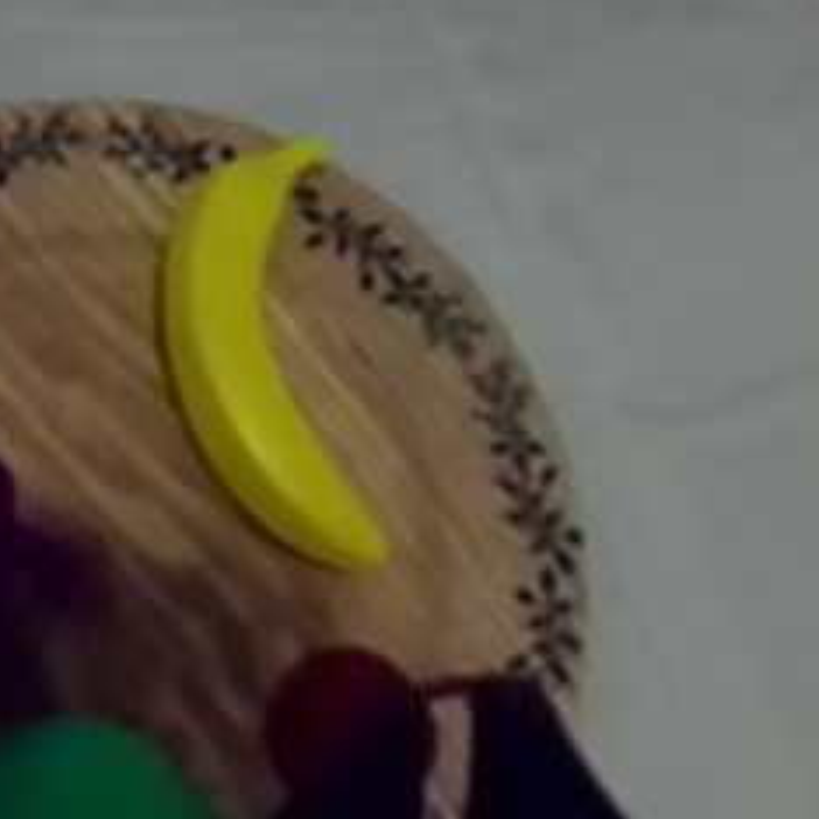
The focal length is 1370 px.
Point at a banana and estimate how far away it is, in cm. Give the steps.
Pixel: (250, 358)
Endpoints: (232, 162), (289, 546)
Size in pixels = √((289 − 232)² + (546 − 162)²) = 388 px
Actual size ≈ 12.5 cm
Distance = focal length × actual size ÷ size in pixels = 1370 × 12.5 ÷ 388 = 44.1 cm
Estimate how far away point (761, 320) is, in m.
0.529
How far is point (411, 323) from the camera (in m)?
0.457
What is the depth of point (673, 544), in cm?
48.4
